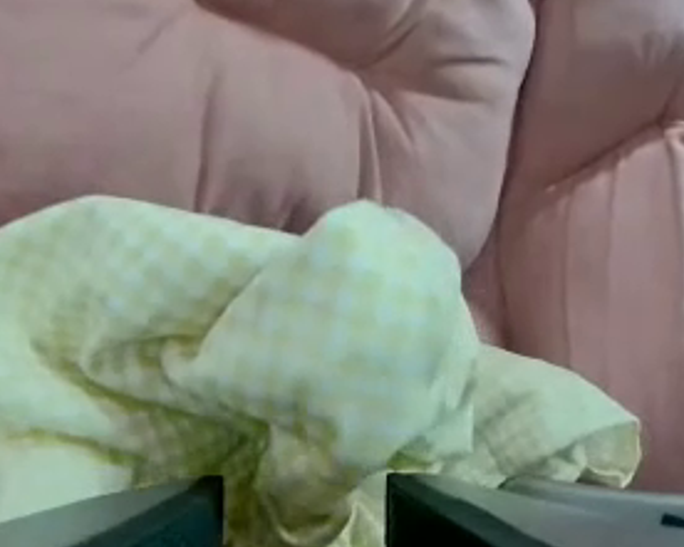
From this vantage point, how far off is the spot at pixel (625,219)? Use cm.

About 21.9 cm.

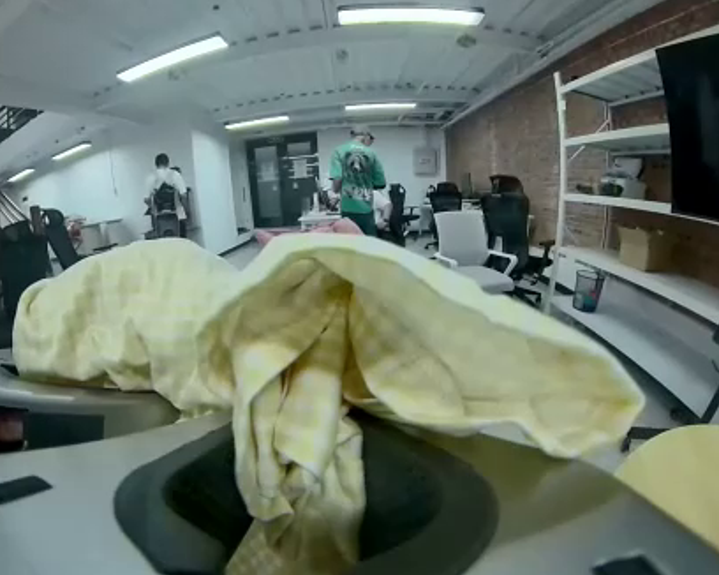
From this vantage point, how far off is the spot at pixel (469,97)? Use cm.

About 411.6 cm.

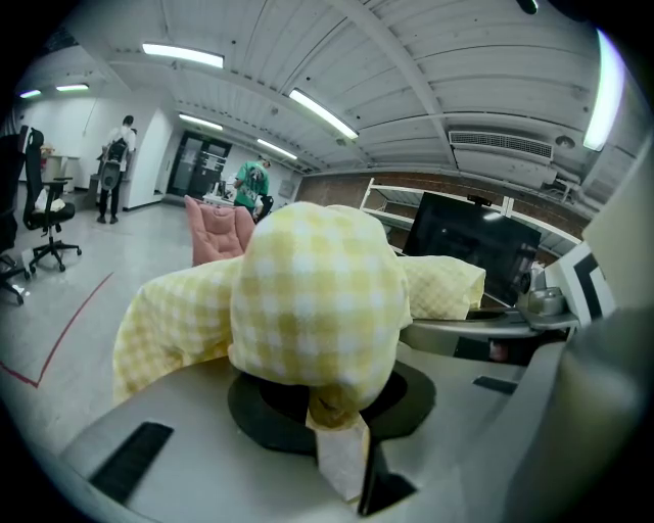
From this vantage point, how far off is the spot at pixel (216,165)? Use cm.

About 410.4 cm.

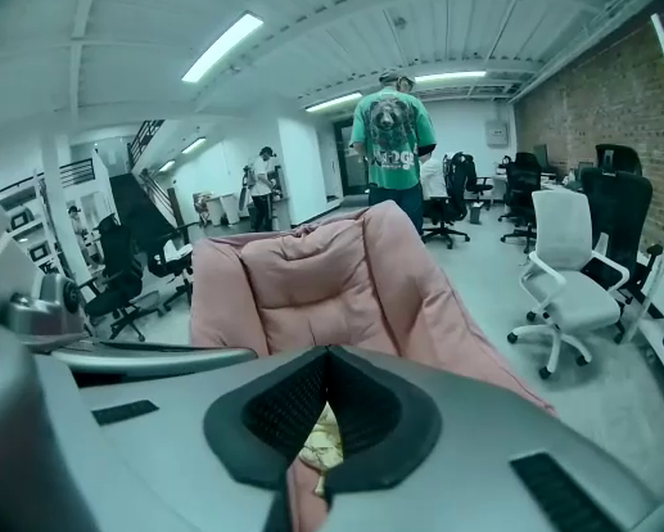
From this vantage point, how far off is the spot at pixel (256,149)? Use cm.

About 362.4 cm.

